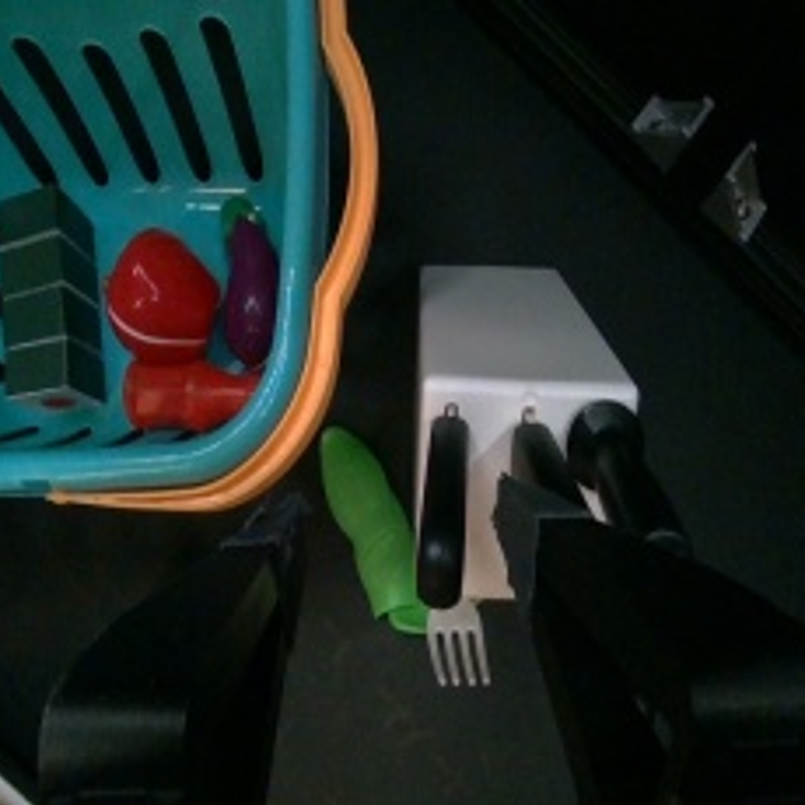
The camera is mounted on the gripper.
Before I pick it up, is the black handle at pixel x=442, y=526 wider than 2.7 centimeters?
No

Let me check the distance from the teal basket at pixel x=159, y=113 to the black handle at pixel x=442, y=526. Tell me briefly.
Somewhere around 24.5 centimeters.

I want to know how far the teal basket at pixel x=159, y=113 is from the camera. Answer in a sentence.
I'd say 28.8 centimeters.

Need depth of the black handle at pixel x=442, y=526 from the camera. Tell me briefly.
Close to 14.5 centimeters.

